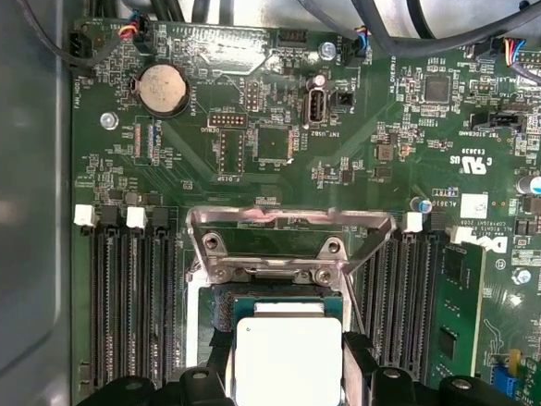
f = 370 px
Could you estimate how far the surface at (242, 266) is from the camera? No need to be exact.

6 inches

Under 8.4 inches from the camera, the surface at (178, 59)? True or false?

True

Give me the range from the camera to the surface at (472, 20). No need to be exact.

7 inches

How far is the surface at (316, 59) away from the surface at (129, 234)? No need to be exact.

5 inches

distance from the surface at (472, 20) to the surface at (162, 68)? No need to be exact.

6 inches

